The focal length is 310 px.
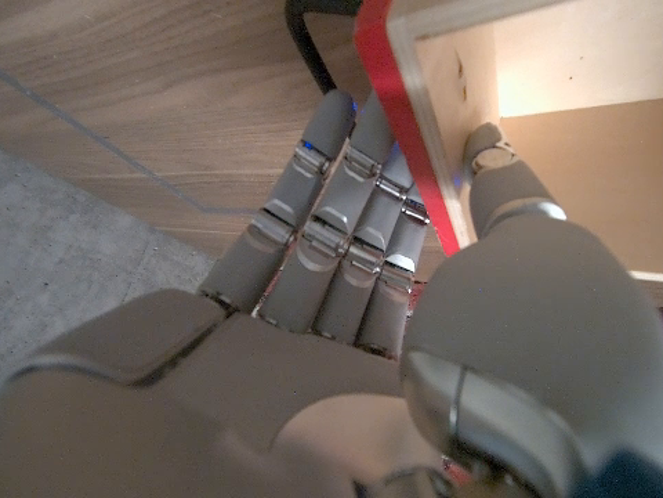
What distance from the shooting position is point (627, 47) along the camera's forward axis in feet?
0.40

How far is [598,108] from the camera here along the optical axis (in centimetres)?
14.5

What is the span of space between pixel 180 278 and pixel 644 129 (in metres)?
0.81

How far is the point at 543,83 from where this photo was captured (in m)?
0.15

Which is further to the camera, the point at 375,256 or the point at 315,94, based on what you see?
the point at 315,94

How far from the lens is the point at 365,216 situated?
118 mm

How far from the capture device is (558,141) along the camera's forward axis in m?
0.15

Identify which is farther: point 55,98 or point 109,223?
point 109,223

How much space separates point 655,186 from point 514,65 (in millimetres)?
82

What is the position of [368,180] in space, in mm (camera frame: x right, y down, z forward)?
(14, -23, 114)

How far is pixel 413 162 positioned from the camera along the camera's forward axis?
3.92 inches

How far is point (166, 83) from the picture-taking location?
27.4 cm

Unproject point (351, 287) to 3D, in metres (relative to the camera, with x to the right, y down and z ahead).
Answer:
(0.008, 0.013, 0.113)

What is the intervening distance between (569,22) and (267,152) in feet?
0.85

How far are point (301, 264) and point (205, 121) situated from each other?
251 mm

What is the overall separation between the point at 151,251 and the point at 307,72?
615 mm

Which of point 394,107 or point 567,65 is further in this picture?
point 567,65

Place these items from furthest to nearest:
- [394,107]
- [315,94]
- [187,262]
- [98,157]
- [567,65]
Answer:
[187,262], [98,157], [315,94], [567,65], [394,107]

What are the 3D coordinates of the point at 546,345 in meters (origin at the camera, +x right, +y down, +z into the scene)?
(0.033, 0.014, 0.043)

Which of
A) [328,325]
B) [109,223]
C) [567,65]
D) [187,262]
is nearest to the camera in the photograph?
[328,325]

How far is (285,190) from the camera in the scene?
11.5 cm

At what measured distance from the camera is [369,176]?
0.11m

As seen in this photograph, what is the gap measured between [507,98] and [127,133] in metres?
0.38
